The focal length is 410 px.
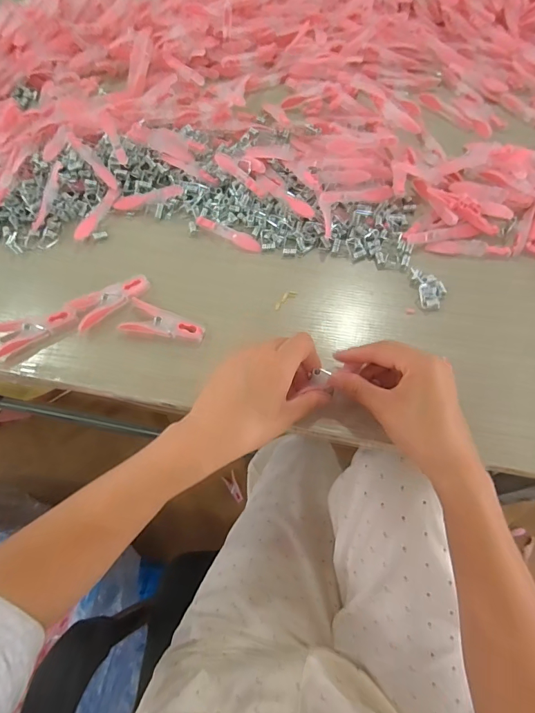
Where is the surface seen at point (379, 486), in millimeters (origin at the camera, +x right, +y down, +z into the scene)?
(102, 119, 372)

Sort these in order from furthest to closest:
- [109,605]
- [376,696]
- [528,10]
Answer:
[109,605] > [528,10] > [376,696]

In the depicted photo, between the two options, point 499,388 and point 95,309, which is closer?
point 499,388

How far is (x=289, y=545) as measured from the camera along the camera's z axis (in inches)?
19.51

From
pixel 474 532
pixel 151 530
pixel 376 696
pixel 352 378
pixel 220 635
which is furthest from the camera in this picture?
pixel 151 530

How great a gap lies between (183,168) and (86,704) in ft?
2.275

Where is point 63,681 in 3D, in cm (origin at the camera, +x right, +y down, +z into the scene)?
(-18.4, 29.4, 36.7)

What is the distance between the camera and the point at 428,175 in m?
0.430

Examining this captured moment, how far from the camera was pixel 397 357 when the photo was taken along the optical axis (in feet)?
0.989

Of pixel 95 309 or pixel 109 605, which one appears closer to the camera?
pixel 95 309

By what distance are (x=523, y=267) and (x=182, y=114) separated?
1.405 feet

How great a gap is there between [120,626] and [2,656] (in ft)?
0.978

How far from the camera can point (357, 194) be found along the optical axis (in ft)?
1.380

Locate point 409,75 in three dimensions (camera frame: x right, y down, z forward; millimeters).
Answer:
(181, -358, 518)

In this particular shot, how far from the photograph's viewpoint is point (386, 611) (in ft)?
1.201

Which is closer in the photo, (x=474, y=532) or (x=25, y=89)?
(x=474, y=532)

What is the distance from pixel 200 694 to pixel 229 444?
0.260 meters

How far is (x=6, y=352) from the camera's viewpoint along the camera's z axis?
380 mm

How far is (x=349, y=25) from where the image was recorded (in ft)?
1.766

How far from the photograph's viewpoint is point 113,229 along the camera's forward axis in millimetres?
444

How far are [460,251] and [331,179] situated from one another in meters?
0.156

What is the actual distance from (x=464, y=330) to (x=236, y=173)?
28.5 centimetres

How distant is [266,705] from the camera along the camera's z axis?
0.345 metres
